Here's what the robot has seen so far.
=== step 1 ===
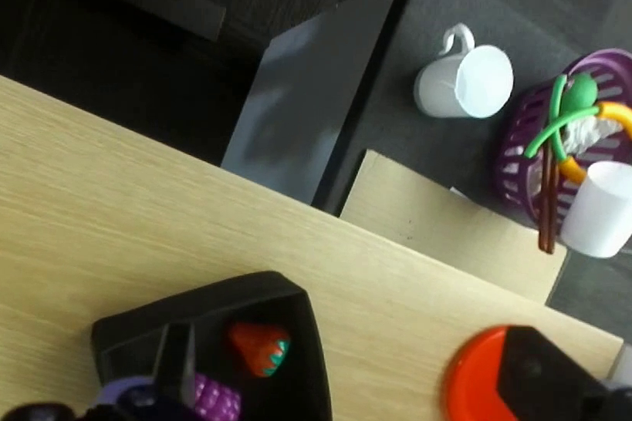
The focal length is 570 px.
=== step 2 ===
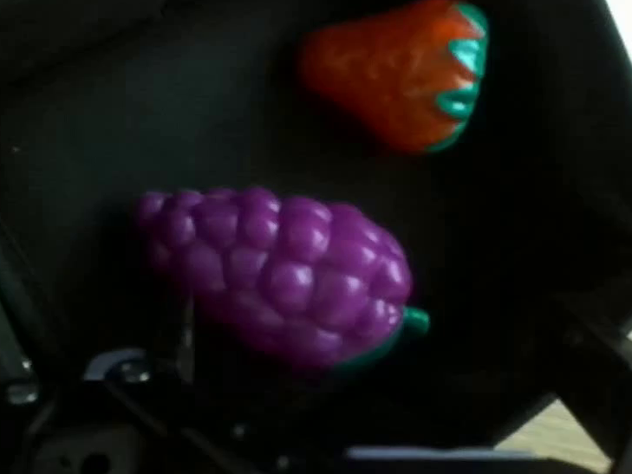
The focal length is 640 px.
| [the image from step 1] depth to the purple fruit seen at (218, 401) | 45.8 cm |
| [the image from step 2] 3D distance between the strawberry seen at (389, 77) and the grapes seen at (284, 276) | 7.1 cm |
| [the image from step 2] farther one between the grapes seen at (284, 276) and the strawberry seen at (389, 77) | the strawberry |
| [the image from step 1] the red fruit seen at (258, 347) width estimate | 4.4 cm |
